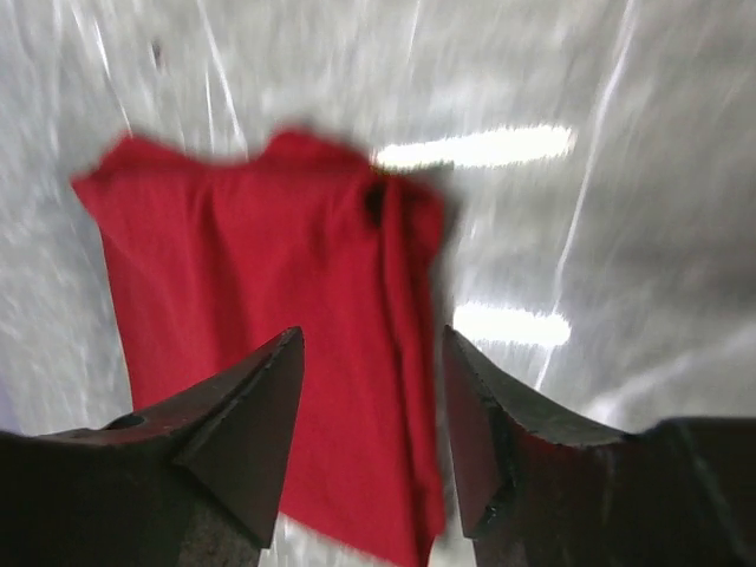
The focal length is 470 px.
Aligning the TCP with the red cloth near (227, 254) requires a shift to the left.
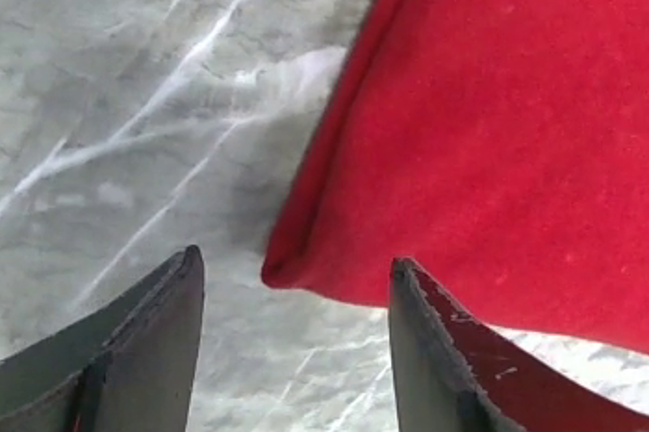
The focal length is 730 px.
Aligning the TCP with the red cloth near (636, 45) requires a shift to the right.
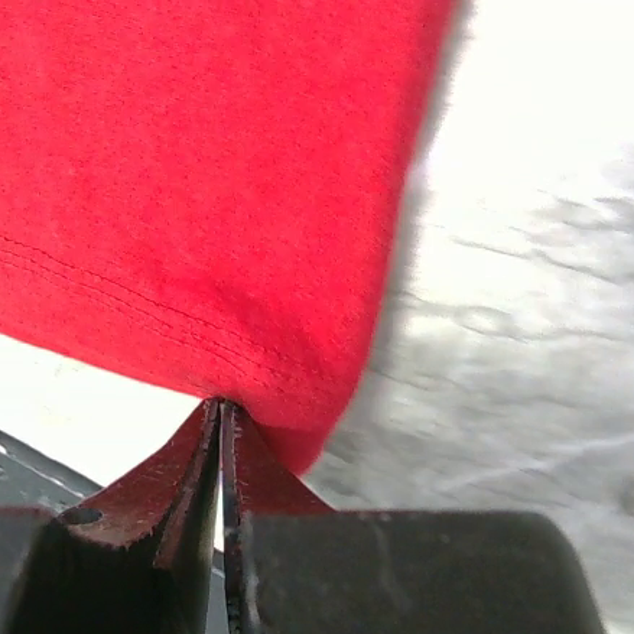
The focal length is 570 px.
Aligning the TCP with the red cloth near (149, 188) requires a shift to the left.
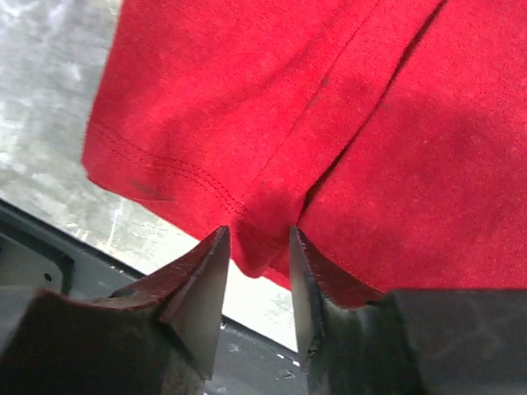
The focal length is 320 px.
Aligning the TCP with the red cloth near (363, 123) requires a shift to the right.
